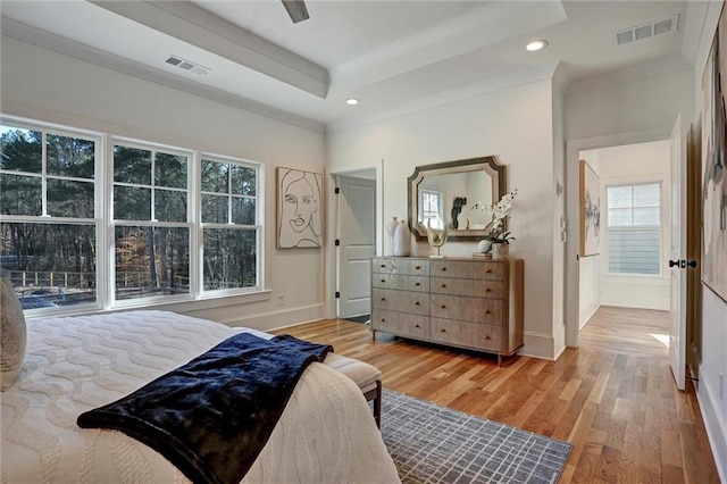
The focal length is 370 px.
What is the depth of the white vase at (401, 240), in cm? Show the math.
Opposite edges: (402, 220), (401, 256)
Actual size ≈ 40.2 cm
Apparent size = √((402 − 401)² + (256 − 220)²) = 36 px
Distance = focal length × actual size / apparent size = 370 × 40.2 / 36 = 413.2 cm
